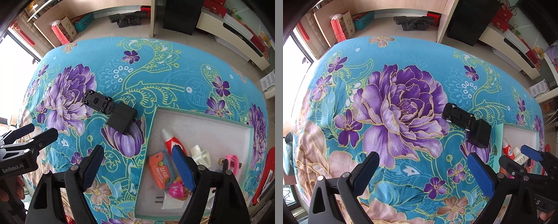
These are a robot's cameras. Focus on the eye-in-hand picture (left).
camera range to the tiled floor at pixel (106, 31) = 83.3 cm
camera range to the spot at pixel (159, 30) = 78.0 cm
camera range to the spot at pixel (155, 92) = 21.3 cm
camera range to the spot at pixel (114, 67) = 22.8 cm
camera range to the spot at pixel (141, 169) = 19.1 cm
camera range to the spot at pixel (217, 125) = 18.9 cm
